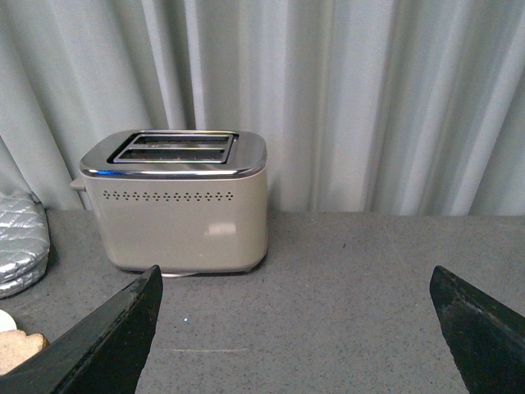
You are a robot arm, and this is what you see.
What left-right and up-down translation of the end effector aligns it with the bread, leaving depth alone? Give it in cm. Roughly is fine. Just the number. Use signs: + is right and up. -29, -26
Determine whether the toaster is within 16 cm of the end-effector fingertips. No
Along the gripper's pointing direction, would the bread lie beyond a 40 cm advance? No
